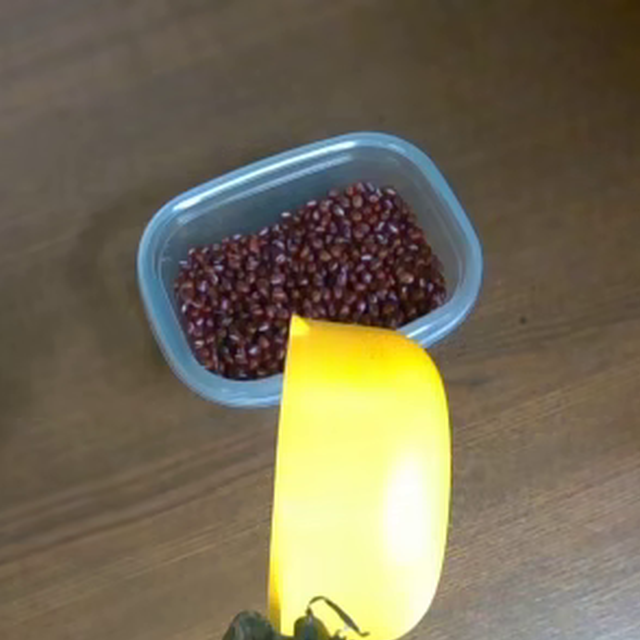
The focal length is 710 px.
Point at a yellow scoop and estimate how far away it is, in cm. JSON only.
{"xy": [362, 486], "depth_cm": 10.1}
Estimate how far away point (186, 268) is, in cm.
37.0
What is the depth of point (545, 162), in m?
0.447
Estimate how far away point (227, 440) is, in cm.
39.0
